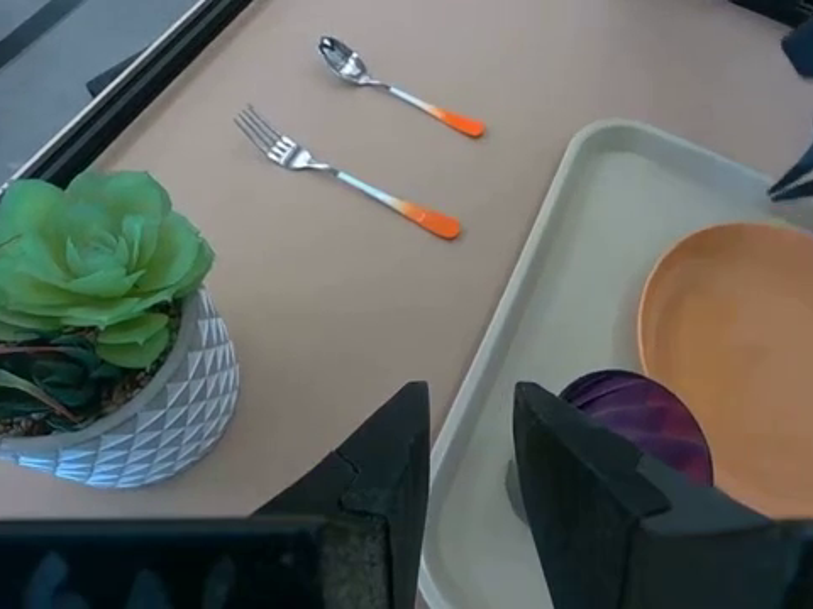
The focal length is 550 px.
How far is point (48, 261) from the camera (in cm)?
22.6
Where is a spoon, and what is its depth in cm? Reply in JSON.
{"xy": [344, 61], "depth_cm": 51.0}
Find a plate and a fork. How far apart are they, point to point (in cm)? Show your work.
Plate: pixel (793, 349), depth ≈ 43.3 cm
Fork: pixel (280, 149), depth ≈ 47.0 cm
Gap in the image plane ≈ 45.0 cm
Depth gap = 47.0 - 43.3 = 3.7 cm
Distance = √(gap in the image plane² + depth gap²) = √(45.0² + 3.7²) = 45.2 cm
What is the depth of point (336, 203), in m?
0.456
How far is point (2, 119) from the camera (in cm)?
154.4
